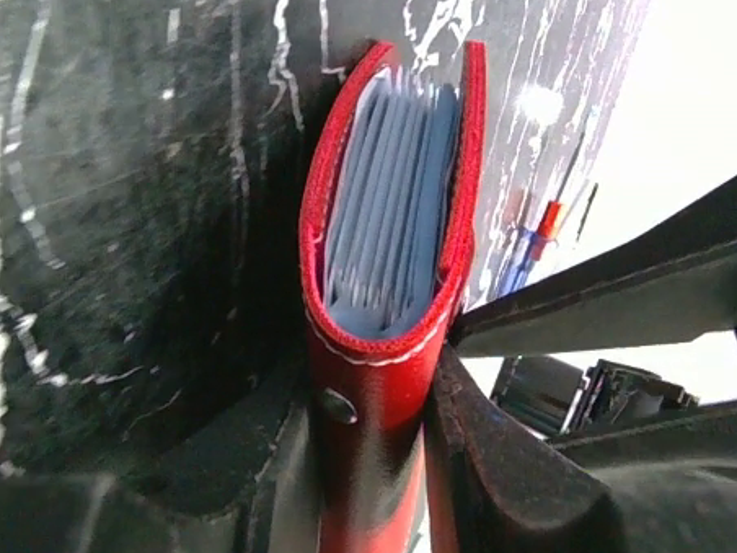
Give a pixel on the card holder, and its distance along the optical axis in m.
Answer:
(359,441), 0.113 m

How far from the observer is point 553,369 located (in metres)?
0.547

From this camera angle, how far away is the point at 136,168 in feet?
0.291

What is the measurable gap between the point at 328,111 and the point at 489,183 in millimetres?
164

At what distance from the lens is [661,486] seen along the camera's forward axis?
0.109ft

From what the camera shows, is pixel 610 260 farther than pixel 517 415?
No

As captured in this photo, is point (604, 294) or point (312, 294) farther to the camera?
point (604, 294)

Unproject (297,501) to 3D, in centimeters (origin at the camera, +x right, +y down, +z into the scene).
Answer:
(-1.0, 3.1, 9.8)

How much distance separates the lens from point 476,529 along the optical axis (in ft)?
0.224

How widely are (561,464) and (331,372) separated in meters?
0.035

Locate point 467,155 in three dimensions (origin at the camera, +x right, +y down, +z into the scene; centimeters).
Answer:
(1.6, -1.9, 11.0)

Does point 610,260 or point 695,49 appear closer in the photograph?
point 610,260

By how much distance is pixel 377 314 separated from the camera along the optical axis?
0.101 metres

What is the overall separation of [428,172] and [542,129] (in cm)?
25.1

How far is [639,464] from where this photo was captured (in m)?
0.120

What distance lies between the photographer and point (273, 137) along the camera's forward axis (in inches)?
4.59

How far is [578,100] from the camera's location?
1.375 feet
